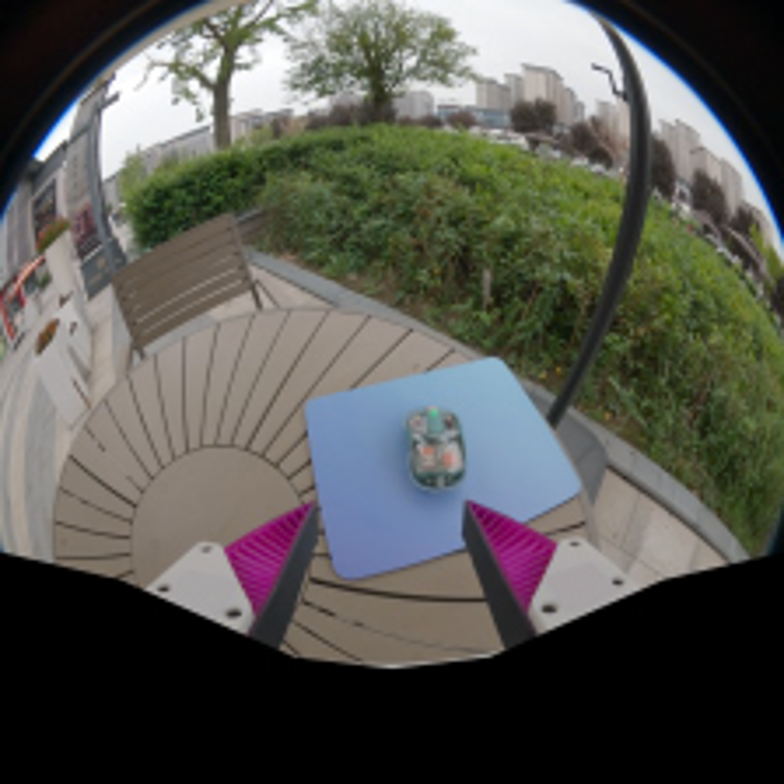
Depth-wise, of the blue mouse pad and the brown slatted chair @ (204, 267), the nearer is the blue mouse pad.
